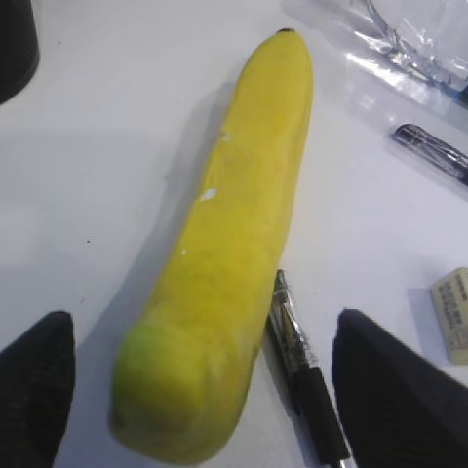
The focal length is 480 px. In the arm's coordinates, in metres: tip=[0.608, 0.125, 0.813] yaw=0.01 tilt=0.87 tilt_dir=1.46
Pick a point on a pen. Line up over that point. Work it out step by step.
Pen: at (310, 399)
Spot straight below the gripper: (204, 344)
Offset right in the image ≈ 0.044 m
Offset up in the image ≈ -0.005 m
Image right, in the arm's axes = (cos(yaw), sin(yaw)) = (cos(0.01), sin(0.01)) = (1.000, 0.010)
Image up, in the arm's axes = (-sin(yaw), cos(yaw)) = (-0.010, 1.000)
Move = offset right · image right + offset up · image up = 0.044 · (1.000, 0.010) + (-0.005) · (-0.010, 1.000) = (0.044, -0.005) m
New position = tip + move = (0.608, 0.125) + (0.044, -0.005) = (0.652, 0.120) m
Length of the move = √(0.044² + (-0.005)²) = 0.044 m
Already lined up (within 0.02 m)? 0.044 ≥ 0.02, so no
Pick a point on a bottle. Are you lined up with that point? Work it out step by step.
Bottle: at (449, 41)
Spot straight below the gripper: (204, 344)
Offset right in the image ≈ 0.133 m
Offset up in the image ≈ 0.169 m
Image right, in the arm's axes = (cos(yaw), sin(yaw)) = (cos(0.01), sin(0.01)) = (1.000, 0.010)
Image up, in the arm's axes = (-sin(yaw), cos(yaw)) = (-0.010, 1.000)
Move = offset right · image right + offset up · image up = 0.133 · (1.000, 0.010) + 0.169 · (-0.010, 1.000) = (0.131, 0.170) m
New position = tip + move = (0.608, 0.125) + (0.131, 0.170) = (0.739, 0.295) m
Length of the move = √(0.131² + 0.170²) = 0.215 m
Lined up (within 0.02 m)? 0.215 ≥ 0.02, so no
